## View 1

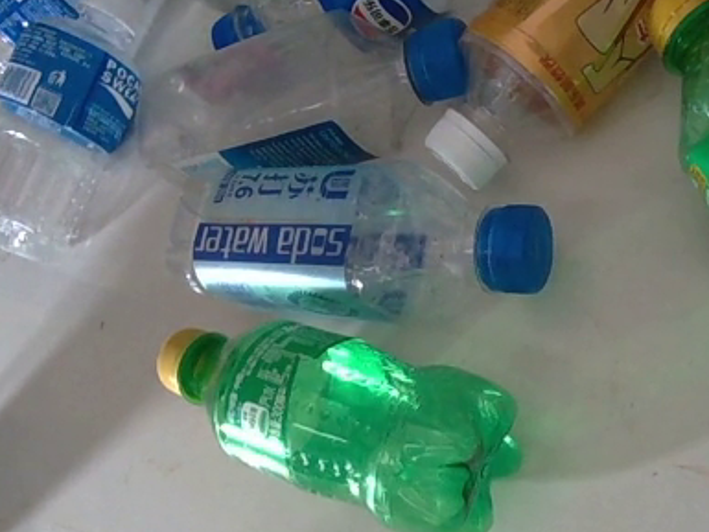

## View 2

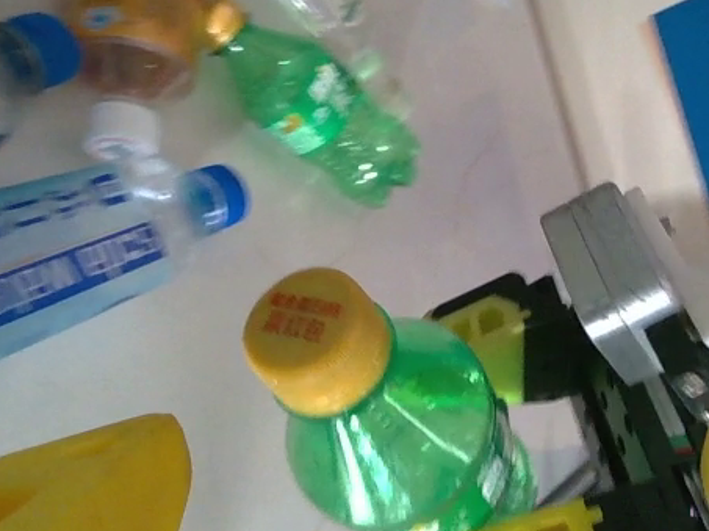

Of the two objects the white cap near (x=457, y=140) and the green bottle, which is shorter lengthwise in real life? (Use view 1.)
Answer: The white cap
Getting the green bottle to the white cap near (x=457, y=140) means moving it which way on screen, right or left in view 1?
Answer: Right
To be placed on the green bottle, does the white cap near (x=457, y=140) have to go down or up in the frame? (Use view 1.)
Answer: Down
